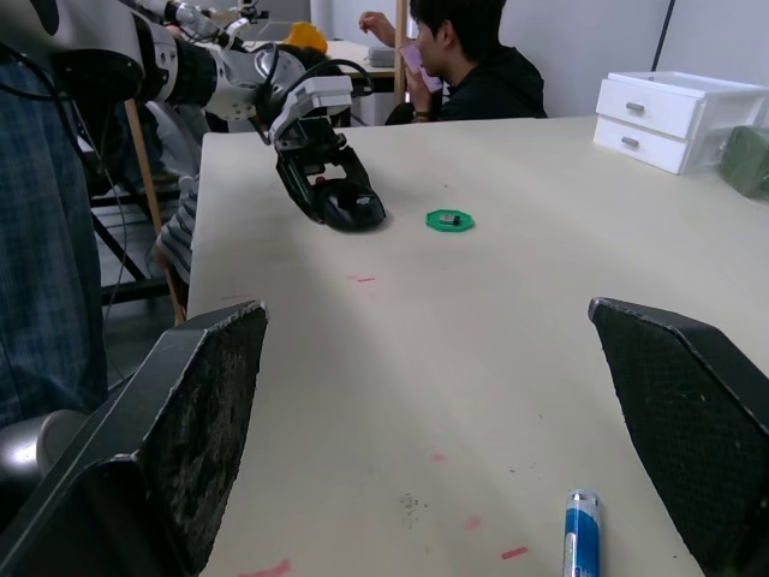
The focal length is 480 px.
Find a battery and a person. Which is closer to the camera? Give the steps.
Battery: at (578, 528), depth ≈ 19.5 cm
Person: at (469, 66), depth ≈ 113.1 cm
Comparison: 19.5 < 113.1
Answer: battery
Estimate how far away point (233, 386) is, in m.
0.081
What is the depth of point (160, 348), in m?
0.070
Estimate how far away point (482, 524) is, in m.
0.199
